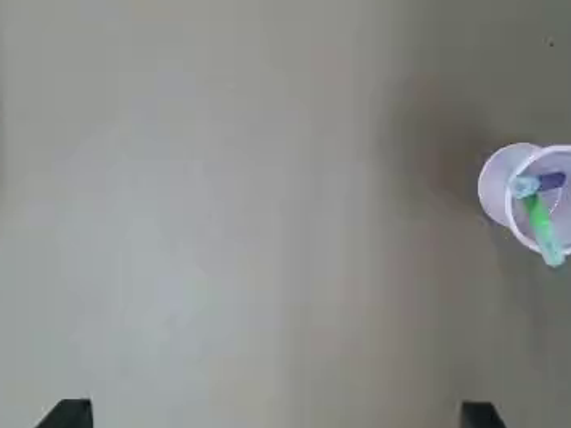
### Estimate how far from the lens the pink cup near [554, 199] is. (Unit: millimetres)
554 millimetres

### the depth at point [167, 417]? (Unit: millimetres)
642 millimetres

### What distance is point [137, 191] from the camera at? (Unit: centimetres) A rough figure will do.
60 centimetres

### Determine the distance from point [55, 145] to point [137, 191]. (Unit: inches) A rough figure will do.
3 inches

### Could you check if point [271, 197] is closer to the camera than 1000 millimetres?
yes

